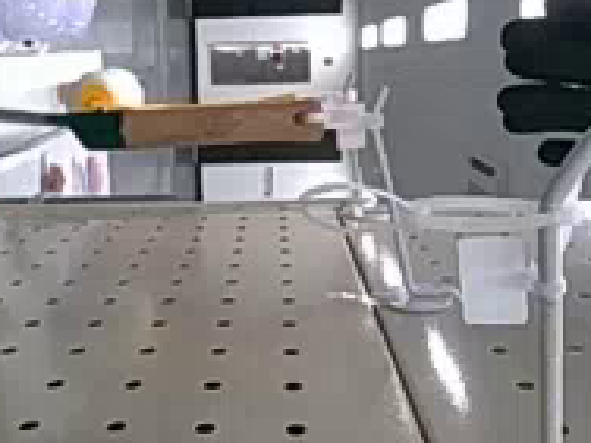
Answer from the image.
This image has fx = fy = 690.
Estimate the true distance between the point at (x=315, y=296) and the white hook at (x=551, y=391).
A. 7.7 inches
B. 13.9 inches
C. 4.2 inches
A

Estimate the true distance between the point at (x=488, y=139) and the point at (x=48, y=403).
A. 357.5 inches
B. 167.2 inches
B

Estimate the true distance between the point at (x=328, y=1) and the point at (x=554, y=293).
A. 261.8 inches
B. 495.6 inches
A

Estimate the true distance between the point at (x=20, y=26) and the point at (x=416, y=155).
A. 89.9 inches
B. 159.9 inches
B

